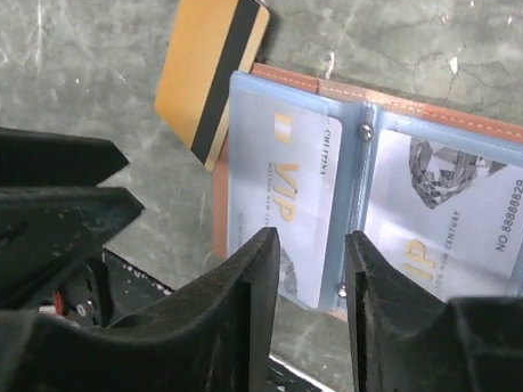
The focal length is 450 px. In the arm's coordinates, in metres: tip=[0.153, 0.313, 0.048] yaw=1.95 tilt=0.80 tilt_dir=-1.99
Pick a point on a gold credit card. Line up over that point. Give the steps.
Gold credit card: pixel (220, 25)
Spot straight below the gripper: (359, 211)
Offset right in the image ≈ -0.076 m
Offset up in the image ≈ 0.066 m
Image right, in the arm's axes = (cos(yaw), sin(yaw)) = (cos(1.95), sin(1.95)) = (-0.370, 0.929)
Image up, in the arm's axes = (-sin(yaw), cos(yaw)) = (-0.929, -0.370)
Move = offset right · image right + offset up · image up = -0.076 · (-0.370, 0.929) + 0.066 · (-0.929, -0.370) = (-0.033, -0.095) m
New position = tip + move = (0.153, 0.313) + (-0.033, -0.095) = (0.120, 0.218) m
Length of the move = √((-0.033)² + (-0.095)²) = 0.101 m
Already lined up (within 0.02 m)? 0.101 ≥ 0.02, so no
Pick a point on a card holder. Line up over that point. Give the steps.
Card holder: pixel (455, 204)
Spot straight below the gripper: (359, 211)
Offset right in the image ≈ 0.035 m
Offset up in the image ≈ 0.010 m
Image right, in the arm's axes = (cos(yaw), sin(yaw)) = (cos(1.95), sin(1.95)) = (-0.370, 0.929)
Image up, in the arm's axes = (-sin(yaw), cos(yaw)) = (-0.929, -0.370)
Move = offset right · image right + offset up · image up = 0.035 · (-0.370, 0.929) + 0.010 · (-0.929, -0.370) = (-0.022, 0.029) m
New position = tip + move = (0.153, 0.313) + (-0.022, 0.029) = (0.131, 0.342) m
Length of the move = √((-0.022)² + 0.029²) = 0.036 m
Already lined up (within 0.02 m)? 0.036 ≥ 0.02, so no
